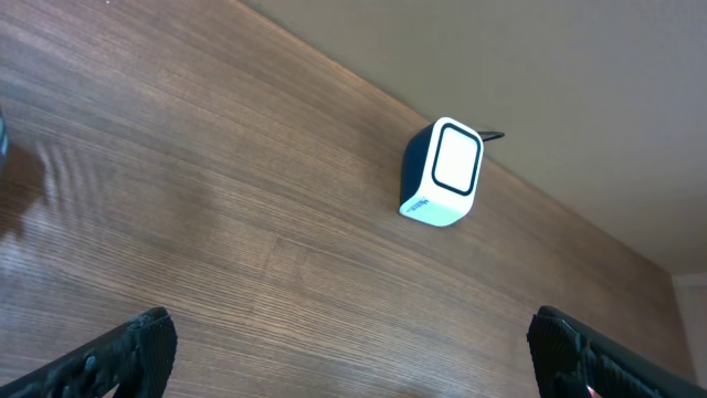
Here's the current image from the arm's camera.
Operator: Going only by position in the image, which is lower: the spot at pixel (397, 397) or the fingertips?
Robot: the spot at pixel (397, 397)
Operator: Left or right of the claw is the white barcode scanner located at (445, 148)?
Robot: right
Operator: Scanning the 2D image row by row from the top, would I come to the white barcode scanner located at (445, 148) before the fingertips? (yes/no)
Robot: yes
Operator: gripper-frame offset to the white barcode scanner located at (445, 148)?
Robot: 4.6 inches right, 2.8 inches down, 14.5 inches forward
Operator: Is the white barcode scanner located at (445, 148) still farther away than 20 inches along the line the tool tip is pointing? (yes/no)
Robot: no
